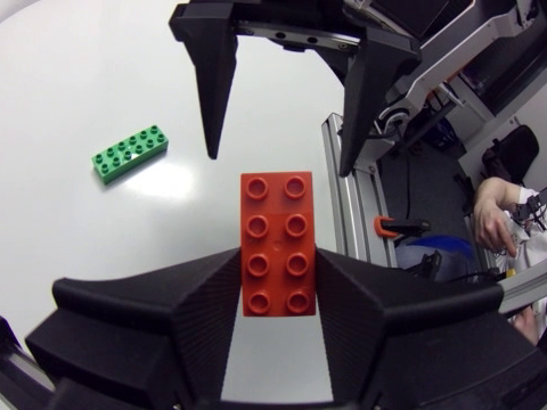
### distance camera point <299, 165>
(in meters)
Around 0.387 m.

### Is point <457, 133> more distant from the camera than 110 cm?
Yes.

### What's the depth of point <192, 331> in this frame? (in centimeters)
Roughly 5.2 cm.

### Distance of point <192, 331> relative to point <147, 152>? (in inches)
~10.7 in

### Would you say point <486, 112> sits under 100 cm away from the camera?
No.

